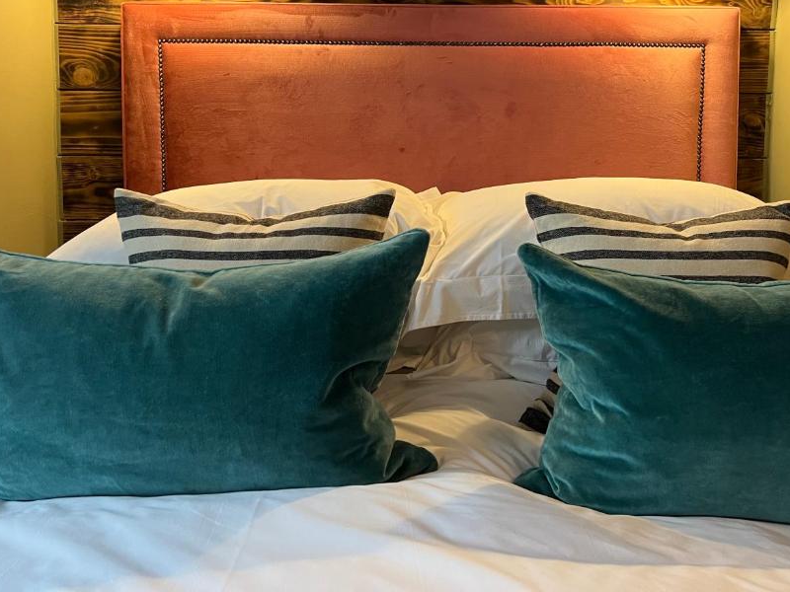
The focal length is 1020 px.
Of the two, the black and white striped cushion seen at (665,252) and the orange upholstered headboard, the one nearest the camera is the black and white striped cushion.
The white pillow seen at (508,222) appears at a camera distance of 2.04 m.
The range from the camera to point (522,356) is 2.03 m.
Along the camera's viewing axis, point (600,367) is 1.53 m out.
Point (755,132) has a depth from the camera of 2.61 m.
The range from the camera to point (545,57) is 2.47 m.
